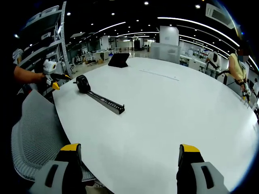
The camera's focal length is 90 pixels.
the spot at pixel x=78, y=147 vs the case seen at x=81, y=84 nearer ... The spot at pixel x=78, y=147.
deeper of the spot at pixel x=137, y=145 and the spot at pixel x=105, y=107 ... The spot at pixel x=105, y=107.
the spot at pixel x=108, y=125 distance from lens ... 22.7 centimeters.
far object the spot at pixel x=171, y=61 vs the spot at pixel x=190, y=62 ... The spot at pixel x=190, y=62.
the case seen at x=81, y=84 → the spot at pixel x=175, y=40 length ... 539.7 centimeters.
measured distance the spot at pixel x=190, y=62 to the spot at pixel x=108, y=125 ... 256.6 centimeters.
